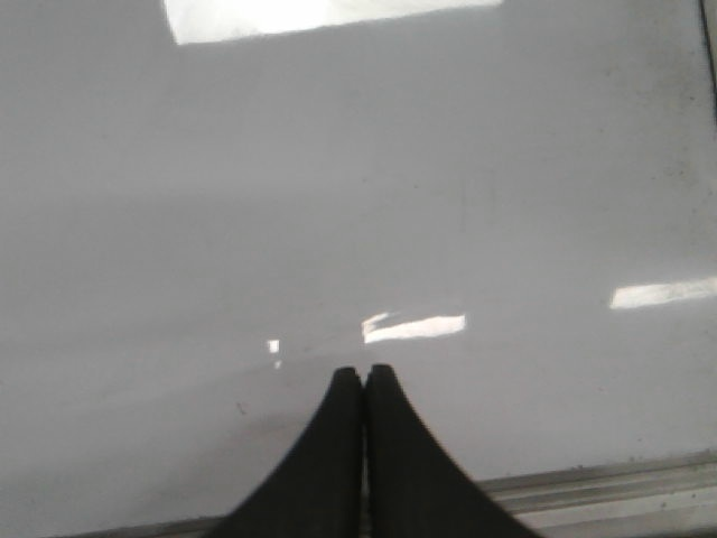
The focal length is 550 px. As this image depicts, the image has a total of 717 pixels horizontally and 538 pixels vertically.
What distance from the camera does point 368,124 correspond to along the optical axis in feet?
0.48

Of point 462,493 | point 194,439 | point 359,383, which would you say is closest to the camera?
point 462,493

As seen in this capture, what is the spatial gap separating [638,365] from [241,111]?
12.5cm

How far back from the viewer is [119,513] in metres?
0.14

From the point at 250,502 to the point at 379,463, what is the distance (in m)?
0.02

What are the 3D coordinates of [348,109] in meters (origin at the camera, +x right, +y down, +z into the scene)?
(-0.004, -0.040, 0.148)

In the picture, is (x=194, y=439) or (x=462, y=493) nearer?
(x=462, y=493)

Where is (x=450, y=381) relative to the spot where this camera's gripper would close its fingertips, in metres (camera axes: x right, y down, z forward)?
(0.022, 0.001, 0.027)

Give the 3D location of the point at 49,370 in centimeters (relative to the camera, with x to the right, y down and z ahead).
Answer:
(-7.9, 2.8, 14.0)

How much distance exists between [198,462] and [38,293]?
0.194 ft

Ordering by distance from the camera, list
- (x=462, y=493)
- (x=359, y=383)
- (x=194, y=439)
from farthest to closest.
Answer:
(x=194, y=439) → (x=359, y=383) → (x=462, y=493)

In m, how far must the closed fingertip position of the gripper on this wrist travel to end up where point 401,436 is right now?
0.03

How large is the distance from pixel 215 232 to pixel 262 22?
0.06m

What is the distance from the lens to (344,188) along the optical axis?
146 mm

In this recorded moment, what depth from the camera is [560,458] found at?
14.5 cm

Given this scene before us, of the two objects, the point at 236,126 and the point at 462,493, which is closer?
the point at 462,493

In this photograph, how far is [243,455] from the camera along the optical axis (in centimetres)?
14.1

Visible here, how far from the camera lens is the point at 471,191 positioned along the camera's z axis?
0.485ft

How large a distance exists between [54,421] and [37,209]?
0.177 feet

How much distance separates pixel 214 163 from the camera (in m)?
0.14

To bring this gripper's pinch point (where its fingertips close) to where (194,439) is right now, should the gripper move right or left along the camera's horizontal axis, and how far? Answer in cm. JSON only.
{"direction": "left", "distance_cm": 4.4}

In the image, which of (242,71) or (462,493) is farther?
(242,71)

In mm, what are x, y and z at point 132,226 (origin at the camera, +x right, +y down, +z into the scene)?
(-60, -8, 143)

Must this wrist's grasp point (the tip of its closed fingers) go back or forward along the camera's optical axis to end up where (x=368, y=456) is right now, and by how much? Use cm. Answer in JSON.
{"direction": "back", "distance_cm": 3.0}

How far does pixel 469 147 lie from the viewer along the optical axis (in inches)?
5.85

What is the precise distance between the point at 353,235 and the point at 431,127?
3.6 centimetres

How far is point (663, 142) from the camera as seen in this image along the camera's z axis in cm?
15.1
